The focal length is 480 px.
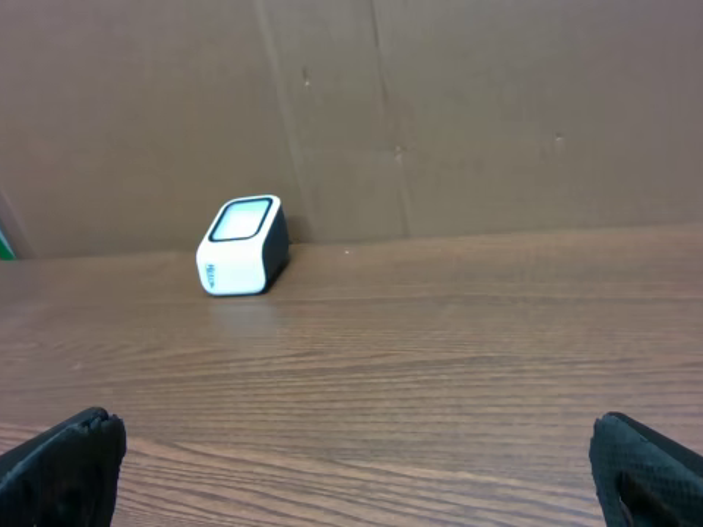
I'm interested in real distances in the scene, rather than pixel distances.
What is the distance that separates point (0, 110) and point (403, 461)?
884mm

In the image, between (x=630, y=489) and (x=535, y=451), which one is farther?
(x=535, y=451)

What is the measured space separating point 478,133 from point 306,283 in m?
0.275

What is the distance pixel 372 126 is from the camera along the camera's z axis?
0.600 m

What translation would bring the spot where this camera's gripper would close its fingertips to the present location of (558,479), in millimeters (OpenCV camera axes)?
(122, 95, 185)

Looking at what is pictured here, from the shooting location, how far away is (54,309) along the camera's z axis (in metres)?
0.671

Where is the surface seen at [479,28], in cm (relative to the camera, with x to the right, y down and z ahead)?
(14.1, -25.7, 51.2)

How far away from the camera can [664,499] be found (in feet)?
0.236

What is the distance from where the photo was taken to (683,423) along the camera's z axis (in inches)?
11.64

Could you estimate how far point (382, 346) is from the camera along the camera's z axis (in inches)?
17.30

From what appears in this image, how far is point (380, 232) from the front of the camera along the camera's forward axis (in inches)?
26.19

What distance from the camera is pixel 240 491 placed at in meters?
0.323

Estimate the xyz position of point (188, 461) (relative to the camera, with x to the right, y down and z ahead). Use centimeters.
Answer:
(-12.1, 14.8, 35.7)

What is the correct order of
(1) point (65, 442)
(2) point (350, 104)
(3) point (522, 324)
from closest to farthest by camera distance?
(1) point (65, 442), (3) point (522, 324), (2) point (350, 104)

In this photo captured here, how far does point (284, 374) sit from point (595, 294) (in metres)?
0.300

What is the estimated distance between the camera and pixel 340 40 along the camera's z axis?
1.849 ft

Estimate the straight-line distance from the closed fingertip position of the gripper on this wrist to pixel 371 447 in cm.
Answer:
25.7

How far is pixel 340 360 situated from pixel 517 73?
368 millimetres

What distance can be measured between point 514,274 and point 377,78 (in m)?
0.284

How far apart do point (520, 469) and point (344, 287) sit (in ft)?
0.998

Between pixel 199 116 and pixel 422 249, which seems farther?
pixel 199 116

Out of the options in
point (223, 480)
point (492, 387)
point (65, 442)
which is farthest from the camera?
point (492, 387)

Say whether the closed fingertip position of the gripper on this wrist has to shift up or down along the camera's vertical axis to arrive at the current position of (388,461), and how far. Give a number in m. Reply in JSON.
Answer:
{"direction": "down", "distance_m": 0.099}

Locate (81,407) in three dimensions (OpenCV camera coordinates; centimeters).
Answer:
(-25.1, 13.4, 44.8)

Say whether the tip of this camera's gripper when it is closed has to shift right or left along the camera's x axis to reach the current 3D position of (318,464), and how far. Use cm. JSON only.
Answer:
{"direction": "left", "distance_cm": 2.5}

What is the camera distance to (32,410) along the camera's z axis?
1.505 feet

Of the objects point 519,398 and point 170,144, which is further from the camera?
point 170,144
